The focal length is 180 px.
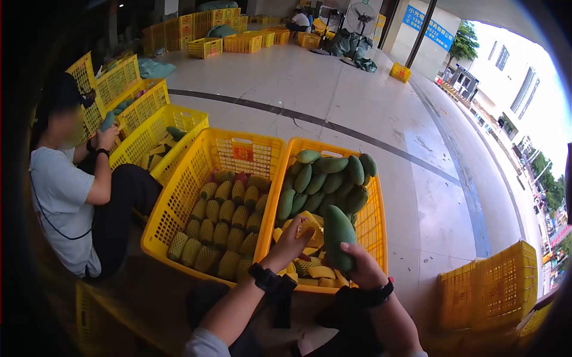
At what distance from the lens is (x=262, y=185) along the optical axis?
921 millimetres

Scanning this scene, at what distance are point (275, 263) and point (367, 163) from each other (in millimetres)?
592

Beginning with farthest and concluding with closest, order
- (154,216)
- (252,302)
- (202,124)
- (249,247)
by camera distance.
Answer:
(202,124)
(249,247)
(154,216)
(252,302)

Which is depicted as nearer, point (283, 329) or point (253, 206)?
point (283, 329)

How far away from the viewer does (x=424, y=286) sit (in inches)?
29.34

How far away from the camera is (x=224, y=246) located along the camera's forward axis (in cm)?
69.2

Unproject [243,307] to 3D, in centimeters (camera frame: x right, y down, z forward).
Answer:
(-9.4, 20.2, 23.8)

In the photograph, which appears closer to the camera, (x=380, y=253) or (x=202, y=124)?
(x=380, y=253)

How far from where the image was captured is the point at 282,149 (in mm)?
746

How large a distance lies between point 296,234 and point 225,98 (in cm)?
156.0

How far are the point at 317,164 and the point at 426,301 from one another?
3.193 ft

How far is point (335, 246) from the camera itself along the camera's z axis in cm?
30.4

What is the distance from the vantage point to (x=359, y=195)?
2.478 ft

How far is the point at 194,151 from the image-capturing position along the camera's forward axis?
69.5 cm

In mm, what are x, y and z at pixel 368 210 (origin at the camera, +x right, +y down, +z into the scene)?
(292, 115, 743)

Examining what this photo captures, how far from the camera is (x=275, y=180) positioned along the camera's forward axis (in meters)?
0.636

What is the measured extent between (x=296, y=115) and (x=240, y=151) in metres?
0.757

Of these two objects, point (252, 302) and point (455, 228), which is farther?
point (455, 228)

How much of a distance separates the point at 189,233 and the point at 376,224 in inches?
30.28

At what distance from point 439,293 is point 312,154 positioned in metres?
1.067

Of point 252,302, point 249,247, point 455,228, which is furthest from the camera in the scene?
point 455,228

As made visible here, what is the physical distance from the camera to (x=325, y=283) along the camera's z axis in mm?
622

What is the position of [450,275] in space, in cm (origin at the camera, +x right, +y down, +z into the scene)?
(86.0, 53.0, 68.4)
